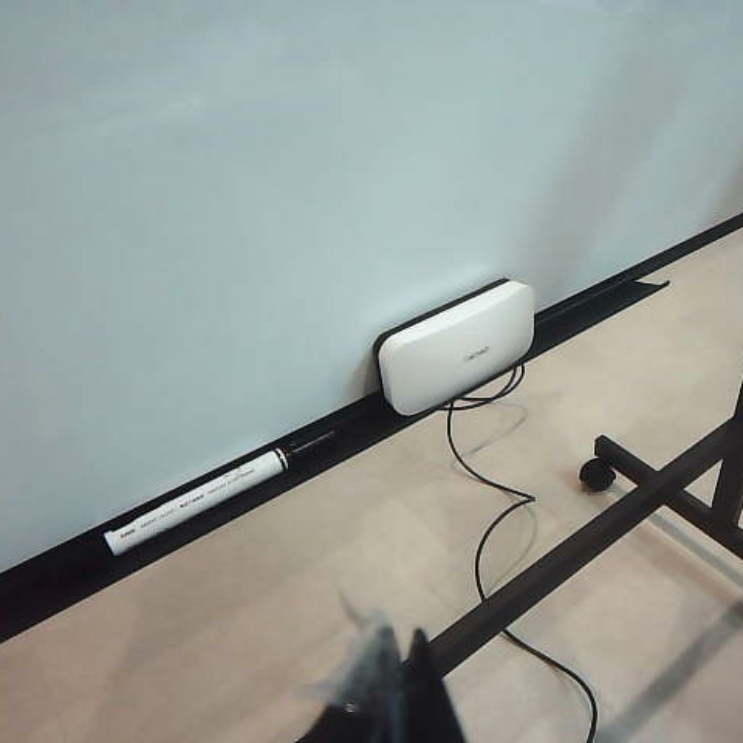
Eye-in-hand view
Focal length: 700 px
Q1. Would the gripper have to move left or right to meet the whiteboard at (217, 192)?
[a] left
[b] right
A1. a

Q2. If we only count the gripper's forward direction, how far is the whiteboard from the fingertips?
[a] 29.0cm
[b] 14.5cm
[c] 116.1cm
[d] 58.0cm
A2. a

